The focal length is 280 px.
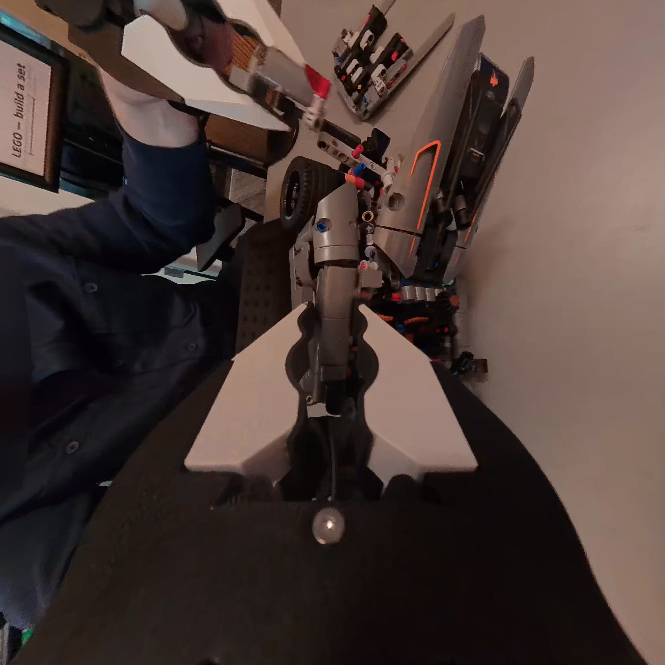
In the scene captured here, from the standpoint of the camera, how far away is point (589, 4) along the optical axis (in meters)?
0.183

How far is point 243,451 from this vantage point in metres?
0.066

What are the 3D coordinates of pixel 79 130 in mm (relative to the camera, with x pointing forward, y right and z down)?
(721, -654, -522)

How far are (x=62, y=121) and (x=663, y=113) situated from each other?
0.892m

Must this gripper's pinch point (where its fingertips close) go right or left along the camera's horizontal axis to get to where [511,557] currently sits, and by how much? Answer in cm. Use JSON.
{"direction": "right", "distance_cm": 2.9}

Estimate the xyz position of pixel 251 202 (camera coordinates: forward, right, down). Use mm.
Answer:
(1847, -535, -859)

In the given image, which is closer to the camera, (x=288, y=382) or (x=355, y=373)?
(x=288, y=382)

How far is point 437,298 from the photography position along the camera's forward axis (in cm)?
16.2

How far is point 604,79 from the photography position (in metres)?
0.176

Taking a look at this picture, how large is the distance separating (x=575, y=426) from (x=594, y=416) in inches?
0.48

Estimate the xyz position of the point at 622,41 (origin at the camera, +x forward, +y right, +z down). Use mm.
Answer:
(171, 179, -179)

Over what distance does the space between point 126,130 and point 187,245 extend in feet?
0.731

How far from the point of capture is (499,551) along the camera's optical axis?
47 mm

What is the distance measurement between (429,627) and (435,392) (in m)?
0.052

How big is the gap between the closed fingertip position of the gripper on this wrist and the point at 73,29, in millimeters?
220

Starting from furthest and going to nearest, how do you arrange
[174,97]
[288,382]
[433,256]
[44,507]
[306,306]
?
[44,507] > [174,97] > [433,256] > [306,306] > [288,382]

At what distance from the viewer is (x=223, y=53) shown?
21.0 cm

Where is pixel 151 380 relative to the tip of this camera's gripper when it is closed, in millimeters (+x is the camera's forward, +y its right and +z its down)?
(259, -268, 86)

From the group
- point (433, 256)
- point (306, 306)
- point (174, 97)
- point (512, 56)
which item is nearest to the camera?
point (306, 306)

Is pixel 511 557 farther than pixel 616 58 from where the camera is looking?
No

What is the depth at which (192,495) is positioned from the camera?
57 millimetres

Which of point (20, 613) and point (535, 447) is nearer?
point (535, 447)

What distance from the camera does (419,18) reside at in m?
0.265

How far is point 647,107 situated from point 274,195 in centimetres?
36.4

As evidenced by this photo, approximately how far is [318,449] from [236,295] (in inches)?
15.60

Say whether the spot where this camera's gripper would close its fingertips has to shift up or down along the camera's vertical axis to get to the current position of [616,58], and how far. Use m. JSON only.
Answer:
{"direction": "up", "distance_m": 0.155}

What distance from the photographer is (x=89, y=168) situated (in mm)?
1988
